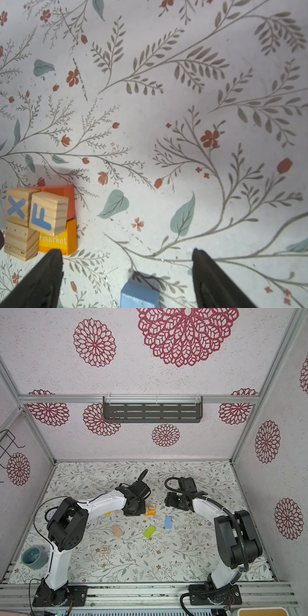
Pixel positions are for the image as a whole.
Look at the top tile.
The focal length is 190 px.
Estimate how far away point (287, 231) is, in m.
0.122
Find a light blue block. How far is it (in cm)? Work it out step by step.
Location: (138, 301)
Endpoints: (120, 303), (159, 303)
Size in the image = 159 - 120 = 39 px
Actual size ≈ 3.1 cm
Distance from the camera = focal length · actual size / size in the image = 190 · 3.1 / 39 = 15.1 cm
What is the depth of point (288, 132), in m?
0.123
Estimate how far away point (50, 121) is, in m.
0.204
